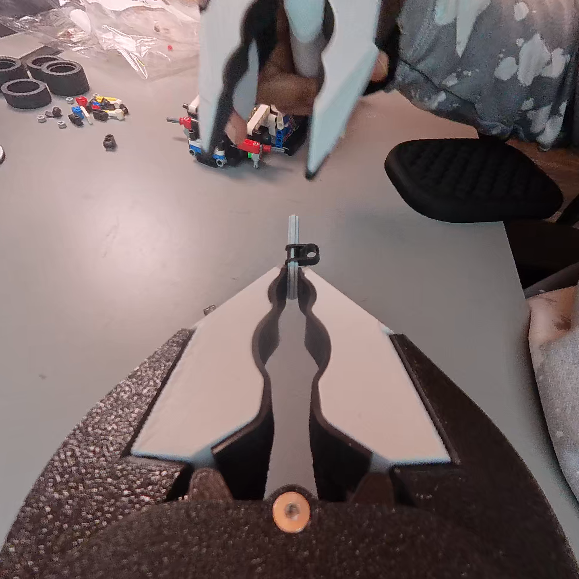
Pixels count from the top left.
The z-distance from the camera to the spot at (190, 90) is 17.1 inches.
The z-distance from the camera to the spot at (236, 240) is 10.9 inches.
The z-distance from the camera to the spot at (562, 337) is 8.2 inches.
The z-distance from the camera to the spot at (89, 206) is 11.2 inches.
